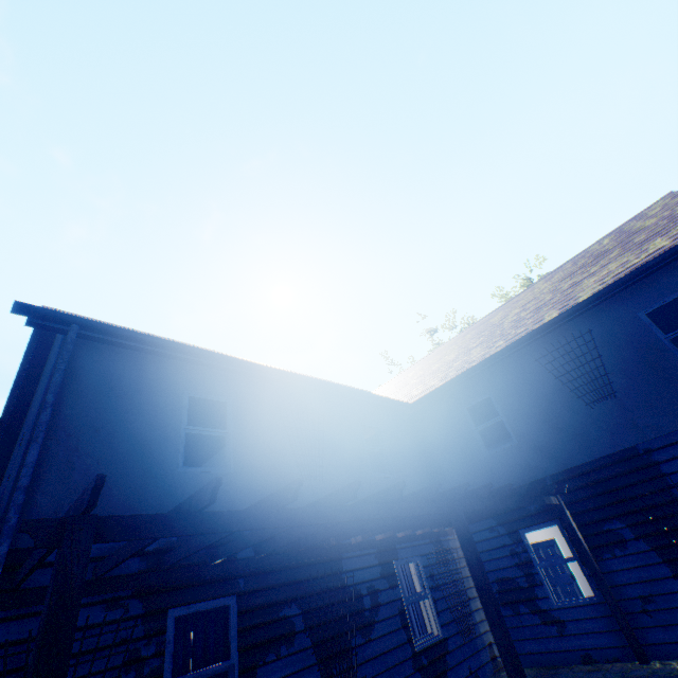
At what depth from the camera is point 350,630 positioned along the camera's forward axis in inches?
247

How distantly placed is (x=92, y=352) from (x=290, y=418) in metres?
4.26

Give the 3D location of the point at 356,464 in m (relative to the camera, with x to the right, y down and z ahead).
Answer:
(0.46, 3.28, 8.87)

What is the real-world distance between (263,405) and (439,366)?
8.46 m

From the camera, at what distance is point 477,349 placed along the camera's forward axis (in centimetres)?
1205

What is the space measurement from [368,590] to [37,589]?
5.60 m

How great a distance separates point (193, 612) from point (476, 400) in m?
8.65

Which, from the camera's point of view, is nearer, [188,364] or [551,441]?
[188,364]

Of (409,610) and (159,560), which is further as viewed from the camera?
(409,610)

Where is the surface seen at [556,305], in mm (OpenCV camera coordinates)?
(6427, -985, 10008)

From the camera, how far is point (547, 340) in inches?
373

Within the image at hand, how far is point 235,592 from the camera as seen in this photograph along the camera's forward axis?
5.42m

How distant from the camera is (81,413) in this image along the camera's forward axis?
5.39m

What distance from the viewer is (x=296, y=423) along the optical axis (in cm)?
829

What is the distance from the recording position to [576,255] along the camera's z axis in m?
14.2

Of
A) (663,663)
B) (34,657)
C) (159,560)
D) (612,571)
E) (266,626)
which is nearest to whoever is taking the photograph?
(34,657)

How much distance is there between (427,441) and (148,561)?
28.2 feet

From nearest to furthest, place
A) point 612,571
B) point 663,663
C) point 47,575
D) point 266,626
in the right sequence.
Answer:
point 47,575 → point 266,626 → point 663,663 → point 612,571

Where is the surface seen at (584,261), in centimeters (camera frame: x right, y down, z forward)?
(901, -286, 1246)

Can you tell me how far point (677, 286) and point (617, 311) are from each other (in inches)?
46.9

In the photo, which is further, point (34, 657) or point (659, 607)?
point (659, 607)

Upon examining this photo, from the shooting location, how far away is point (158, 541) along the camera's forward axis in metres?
5.12

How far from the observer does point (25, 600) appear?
3.93 metres
